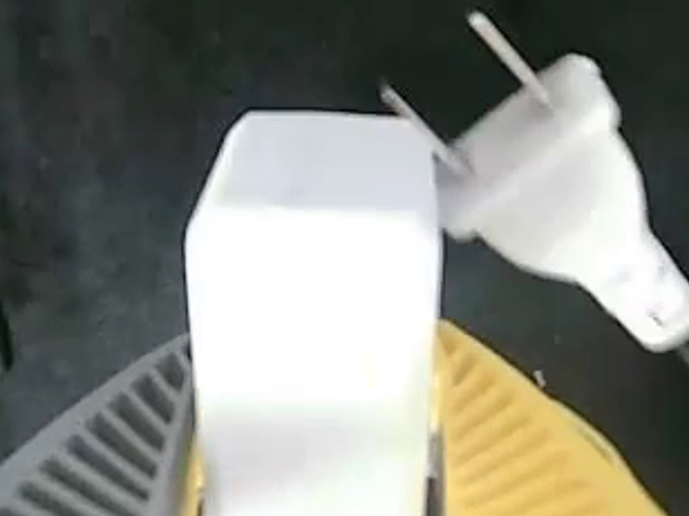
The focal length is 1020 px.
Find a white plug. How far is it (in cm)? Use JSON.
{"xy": [542, 182], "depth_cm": 11.8}
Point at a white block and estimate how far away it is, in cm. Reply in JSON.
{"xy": [312, 237], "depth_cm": 9.6}
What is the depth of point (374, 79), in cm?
12.3
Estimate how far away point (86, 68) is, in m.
0.122
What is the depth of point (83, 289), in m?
0.136
